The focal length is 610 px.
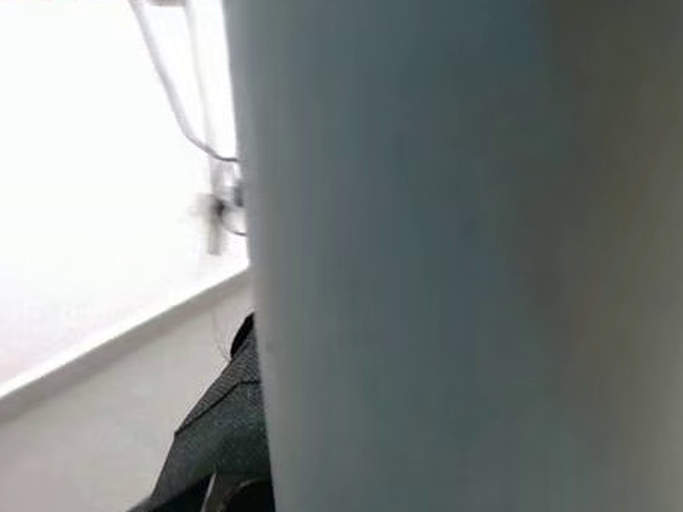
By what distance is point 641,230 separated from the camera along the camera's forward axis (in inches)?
1.65

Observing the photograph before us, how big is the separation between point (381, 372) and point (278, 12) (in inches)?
1.13

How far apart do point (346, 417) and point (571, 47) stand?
0.035 metres

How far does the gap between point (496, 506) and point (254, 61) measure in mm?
43

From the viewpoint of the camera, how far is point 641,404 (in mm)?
49

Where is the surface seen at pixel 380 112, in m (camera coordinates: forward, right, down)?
(0.042, 0.003, -0.010)

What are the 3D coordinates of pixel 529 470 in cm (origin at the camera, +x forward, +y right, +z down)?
(5.1, 1.6, 1.8)

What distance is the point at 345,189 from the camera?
0.146 ft

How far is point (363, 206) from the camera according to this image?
0.146 feet

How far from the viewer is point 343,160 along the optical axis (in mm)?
44

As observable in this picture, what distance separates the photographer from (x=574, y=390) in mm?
48

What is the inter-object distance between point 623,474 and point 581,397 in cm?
1.0

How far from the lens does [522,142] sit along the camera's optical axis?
40mm

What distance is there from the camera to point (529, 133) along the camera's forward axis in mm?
40

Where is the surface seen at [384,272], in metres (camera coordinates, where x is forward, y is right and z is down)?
(0.046, 0.003, 0.001)

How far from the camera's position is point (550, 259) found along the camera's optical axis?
0.043m

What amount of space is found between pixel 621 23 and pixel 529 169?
1.1 centimetres
